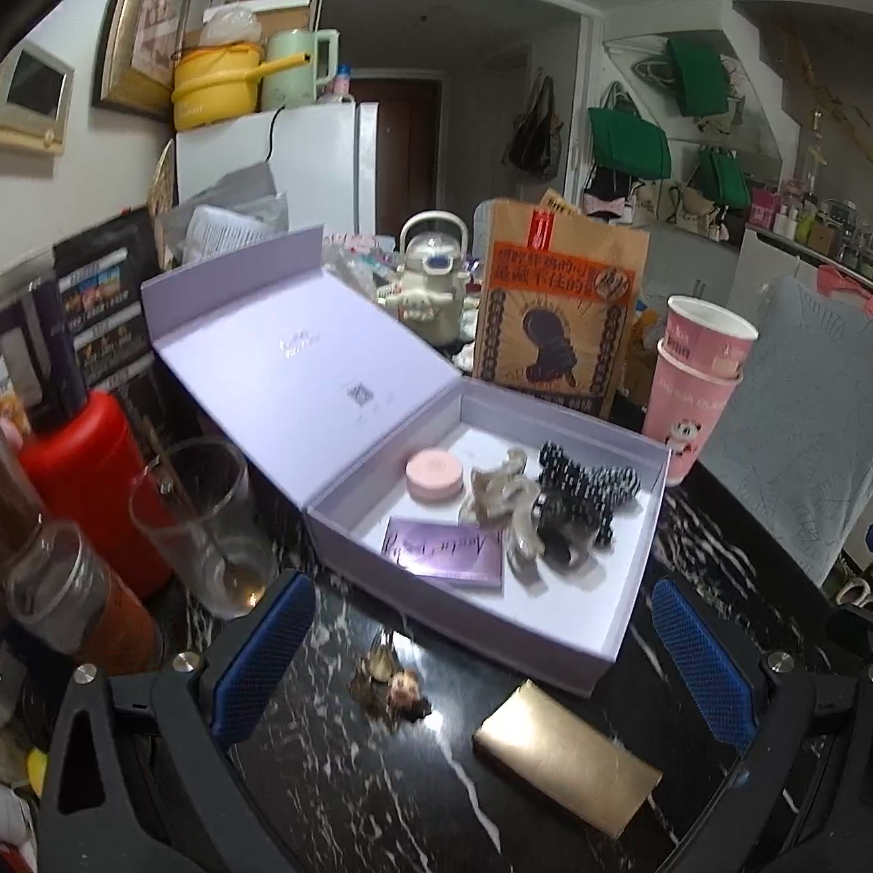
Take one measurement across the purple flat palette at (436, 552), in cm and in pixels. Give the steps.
Actual span ≈ 9.0 cm
Endpoints: (382, 545), (502, 561)
Span in pixels = sqrt((502 - 382)^2 + (561 - 545)^2) = 121 px
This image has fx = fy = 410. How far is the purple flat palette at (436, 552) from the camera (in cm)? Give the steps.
Depth = focal length * actual span / span in pixels = 410 * 9.0 / 121 = 30.5 cm
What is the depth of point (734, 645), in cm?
7.0
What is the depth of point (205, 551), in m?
0.20
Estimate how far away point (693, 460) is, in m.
0.38
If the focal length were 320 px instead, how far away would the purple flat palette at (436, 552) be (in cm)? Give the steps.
Depth = focal length * actual span / span in pixels = 320 * 9.0 / 121 = 23.8 cm
